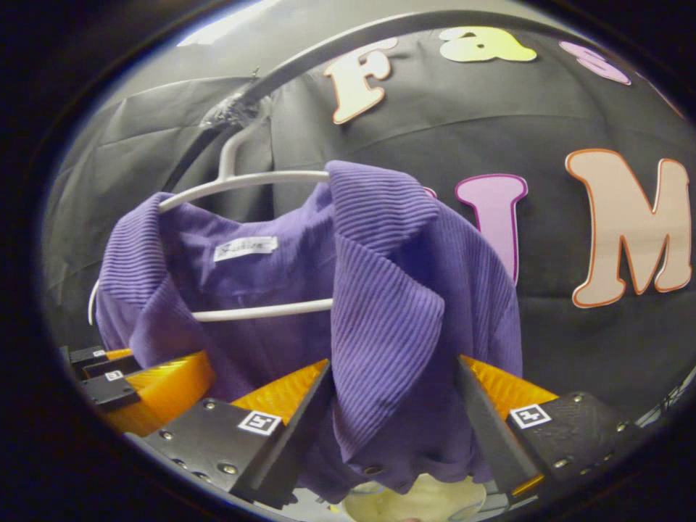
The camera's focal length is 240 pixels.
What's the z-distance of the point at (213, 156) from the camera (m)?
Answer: 0.502 m.
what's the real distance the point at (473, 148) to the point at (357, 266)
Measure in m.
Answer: 0.370 m.
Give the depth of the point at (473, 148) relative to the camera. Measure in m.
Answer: 0.315 m.
